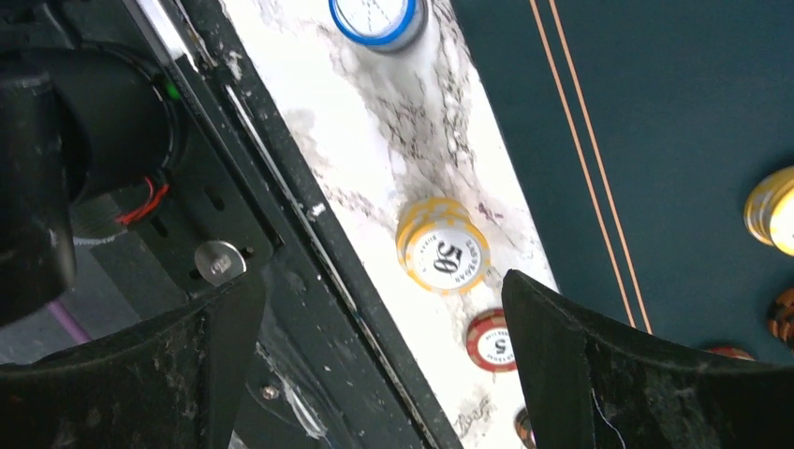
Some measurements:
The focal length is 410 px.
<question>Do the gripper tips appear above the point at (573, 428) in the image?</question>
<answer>Yes.</answer>
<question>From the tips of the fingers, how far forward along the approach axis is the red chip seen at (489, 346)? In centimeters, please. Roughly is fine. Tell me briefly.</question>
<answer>Roughly 2cm.</answer>
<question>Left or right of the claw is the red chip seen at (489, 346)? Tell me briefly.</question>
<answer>Right, I think.</answer>
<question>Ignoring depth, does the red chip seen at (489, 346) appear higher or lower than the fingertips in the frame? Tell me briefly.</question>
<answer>In the frame, the red chip seen at (489, 346) appears lower than the fingertips.</answer>
